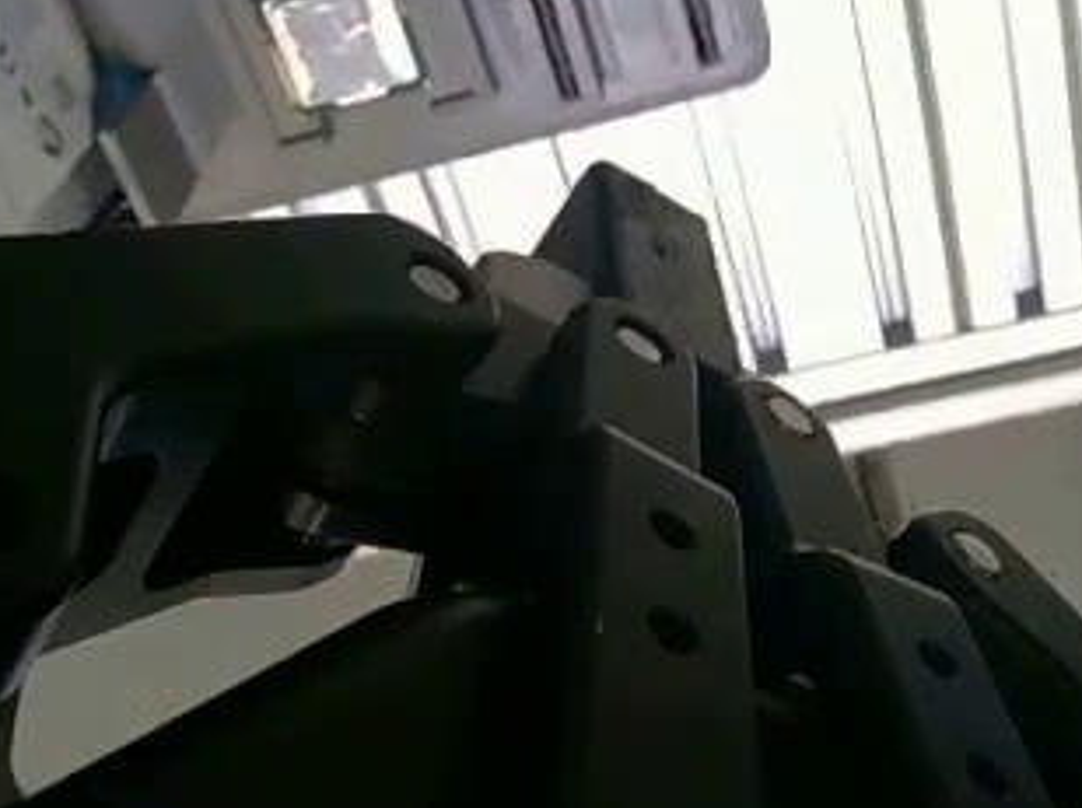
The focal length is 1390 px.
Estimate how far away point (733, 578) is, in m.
0.090
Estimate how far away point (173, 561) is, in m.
0.100
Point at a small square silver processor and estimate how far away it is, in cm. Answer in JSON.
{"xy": [337, 26], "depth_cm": 34.7}
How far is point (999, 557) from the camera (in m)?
0.118
